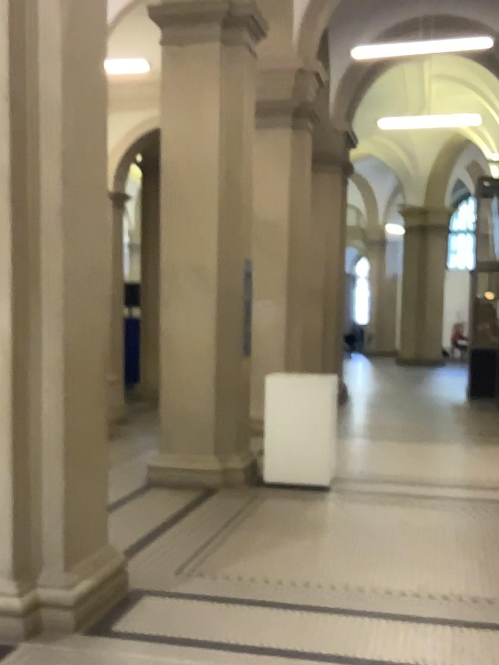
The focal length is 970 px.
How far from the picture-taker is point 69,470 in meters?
4.72

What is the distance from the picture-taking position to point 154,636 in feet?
15.1

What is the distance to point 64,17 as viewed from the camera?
4.65m

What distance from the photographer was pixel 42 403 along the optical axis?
4649 mm

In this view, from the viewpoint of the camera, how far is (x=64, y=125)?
4.65 metres

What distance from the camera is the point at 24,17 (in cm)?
460

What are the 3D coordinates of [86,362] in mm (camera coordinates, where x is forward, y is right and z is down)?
(4718, -799, 149)

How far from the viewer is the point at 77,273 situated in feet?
15.3

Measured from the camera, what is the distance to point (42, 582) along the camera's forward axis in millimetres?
4635

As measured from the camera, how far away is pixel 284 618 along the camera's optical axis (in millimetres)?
4880

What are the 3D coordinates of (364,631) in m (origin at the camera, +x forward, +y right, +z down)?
(4.72, 0.57, 1.47)
